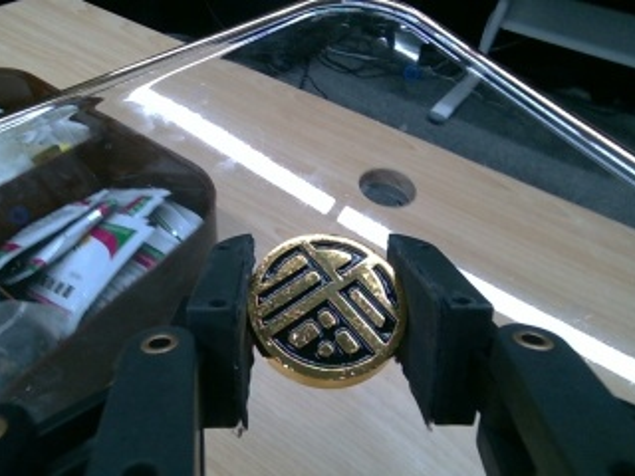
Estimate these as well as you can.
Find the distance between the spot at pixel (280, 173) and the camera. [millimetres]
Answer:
The camera is 375 millimetres from the spot at pixel (280, 173).
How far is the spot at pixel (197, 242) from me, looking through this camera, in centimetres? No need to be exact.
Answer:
Around 25 centimetres.
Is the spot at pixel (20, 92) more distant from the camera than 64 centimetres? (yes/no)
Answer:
no
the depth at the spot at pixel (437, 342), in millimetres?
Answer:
That's 76 millimetres.
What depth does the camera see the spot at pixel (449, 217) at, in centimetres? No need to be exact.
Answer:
Roughly 36 centimetres from the viewpoint.
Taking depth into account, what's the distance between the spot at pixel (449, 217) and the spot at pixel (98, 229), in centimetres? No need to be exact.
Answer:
Around 27 centimetres.
